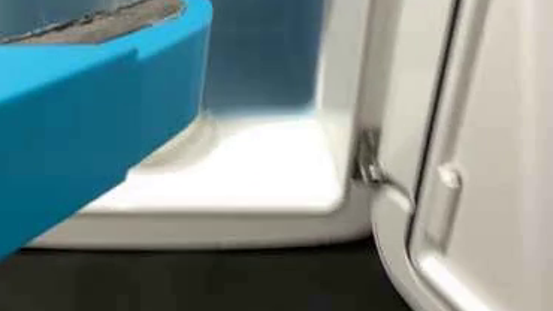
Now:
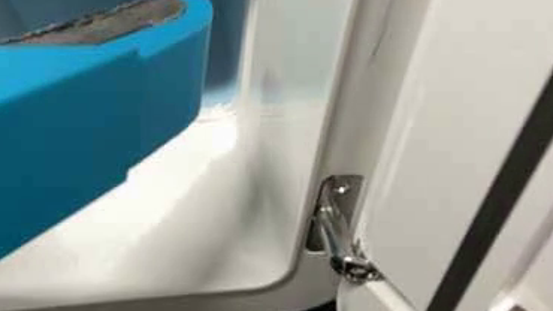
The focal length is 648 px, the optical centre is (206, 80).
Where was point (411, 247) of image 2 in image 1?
[403, 155]
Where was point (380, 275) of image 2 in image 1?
[392, 183]
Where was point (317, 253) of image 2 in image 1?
[359, 184]
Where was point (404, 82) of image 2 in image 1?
[393, 63]
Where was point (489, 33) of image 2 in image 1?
[422, 27]
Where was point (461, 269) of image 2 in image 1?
[424, 157]
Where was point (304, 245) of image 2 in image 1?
[351, 180]
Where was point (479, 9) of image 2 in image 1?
[417, 17]
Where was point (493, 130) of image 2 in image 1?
[428, 74]
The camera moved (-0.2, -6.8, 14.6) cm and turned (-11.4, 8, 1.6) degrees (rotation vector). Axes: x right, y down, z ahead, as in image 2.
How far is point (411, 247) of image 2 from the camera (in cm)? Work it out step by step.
Match in image 1: (403, 155)
Lens distortion: small
Corrected for the turn = (403, 155) rotated by (11.4, -8, -1.6) degrees = (307, 21)
Shift in y = 21 − 247 = -226 px
Pixels from centre = 21 − 80 = -59 px
Depth = (focal length × move down − pixels from centre × move ahead) / shift = (648 × (-6.8) − (-59) × 14.6) / (-226) = (-4406.4 − (-861.4)) / (-226) = -3545 / (-226) = 15.7 cm
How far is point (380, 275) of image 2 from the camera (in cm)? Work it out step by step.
Match in image 1: (392, 183)
Lens distortion: small
Corrected for the turn = (392, 183) rotated by (11.4, -8, -1.6) degrees = (296, 48)
Shift in y = 48 − 275 = -227 px
Pixels from centre = 48 − 80 = -32 px
Depth = (focal length × move down − pixels from centre × move ahead) / shift = (648 × (-6.8) − (-32) × 14.6) / (-227) = (-4406.4 − (-467.2)) / (-227) = -3939.2 / (-227) = 17.4 cm
